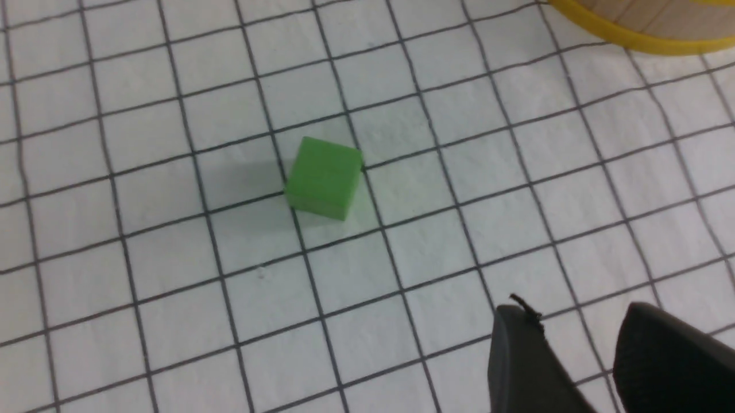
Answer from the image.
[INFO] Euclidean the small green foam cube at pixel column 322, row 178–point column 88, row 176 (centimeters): 14.4
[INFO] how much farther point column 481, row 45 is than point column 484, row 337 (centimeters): 4.9
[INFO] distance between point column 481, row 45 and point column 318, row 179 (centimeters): 15.5
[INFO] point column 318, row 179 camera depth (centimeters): 28.1
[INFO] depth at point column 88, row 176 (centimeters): 30.9
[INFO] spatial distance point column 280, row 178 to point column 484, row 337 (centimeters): 15.4
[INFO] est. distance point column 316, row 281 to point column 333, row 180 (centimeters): 6.3
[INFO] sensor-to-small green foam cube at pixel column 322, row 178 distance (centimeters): 28.1
